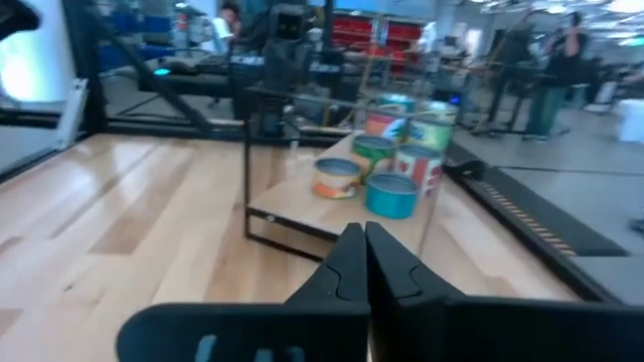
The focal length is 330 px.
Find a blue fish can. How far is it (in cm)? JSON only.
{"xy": [392, 187], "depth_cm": 40.1}
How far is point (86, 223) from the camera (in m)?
0.392
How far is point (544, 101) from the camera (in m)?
3.825
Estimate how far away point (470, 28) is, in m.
3.660
